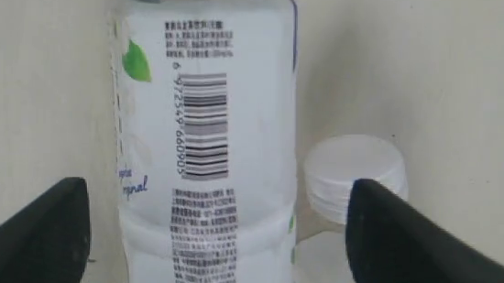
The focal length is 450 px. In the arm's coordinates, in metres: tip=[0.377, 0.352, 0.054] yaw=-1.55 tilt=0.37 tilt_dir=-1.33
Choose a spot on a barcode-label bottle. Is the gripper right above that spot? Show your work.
Barcode-label bottle: at (202, 159)
Where the gripper would land: (206, 189)
Offset right in the picture ≈ -0.001 m
Offset up in the picture ≈ 0.009 m
Picture right, in the arm's axes = (cos(yaw), sin(yaw)) = (cos(-1.55), sin(-1.55)) = (0.021, -1.000)
Picture up, in the arm's axes = (-sin(yaw), cos(yaw)) = (1.000, 0.021)
Move = offset right × picture right + offset up × picture up = -0.001 × (0.021, -1.000) + 0.009 × (1.000, 0.021) = (0.009, 0.001) m
Goal = tip + move = (0.377, 0.352) + (0.009, 0.001) = (0.386, 0.353) m
Distance to move = √(0.009² + 0.001²) = 0.009 m
Lined up (within 0.02 m)? 0.009 < 0.02, so yes
